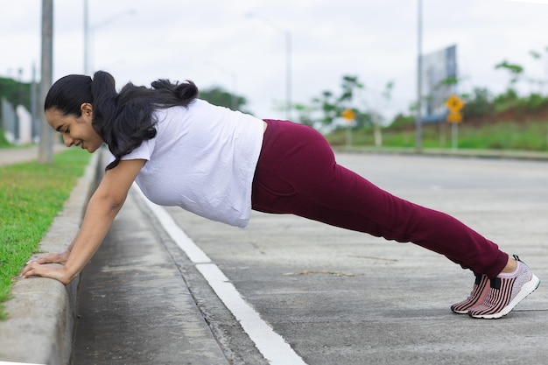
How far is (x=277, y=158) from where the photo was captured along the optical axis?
443 cm

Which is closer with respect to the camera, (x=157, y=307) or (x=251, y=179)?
(x=251, y=179)

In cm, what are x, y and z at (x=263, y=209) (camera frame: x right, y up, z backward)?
(-5, -13, -466)

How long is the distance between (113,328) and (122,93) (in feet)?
4.16

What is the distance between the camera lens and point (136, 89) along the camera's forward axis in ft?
14.2

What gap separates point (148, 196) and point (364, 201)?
103cm

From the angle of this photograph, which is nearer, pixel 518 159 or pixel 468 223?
pixel 468 223

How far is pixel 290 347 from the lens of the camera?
4359 mm

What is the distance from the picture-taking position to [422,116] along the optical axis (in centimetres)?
6141

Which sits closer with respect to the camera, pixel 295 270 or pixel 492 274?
pixel 492 274

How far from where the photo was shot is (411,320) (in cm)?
492

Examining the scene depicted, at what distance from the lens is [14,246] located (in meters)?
5.88

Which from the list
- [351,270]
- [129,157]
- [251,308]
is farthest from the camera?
[351,270]

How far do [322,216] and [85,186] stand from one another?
923cm

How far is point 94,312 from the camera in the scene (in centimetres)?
531

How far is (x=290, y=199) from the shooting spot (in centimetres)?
453

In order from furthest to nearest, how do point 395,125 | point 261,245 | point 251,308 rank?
point 395,125, point 261,245, point 251,308

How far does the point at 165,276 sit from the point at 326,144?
2.36 meters

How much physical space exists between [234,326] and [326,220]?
2.34ft

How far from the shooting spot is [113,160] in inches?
169

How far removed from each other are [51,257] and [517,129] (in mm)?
44850

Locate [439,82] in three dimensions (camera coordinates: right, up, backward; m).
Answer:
(9.40, 5.65, -54.62)

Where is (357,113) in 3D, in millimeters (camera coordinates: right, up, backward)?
(5840, 4831, -67375)
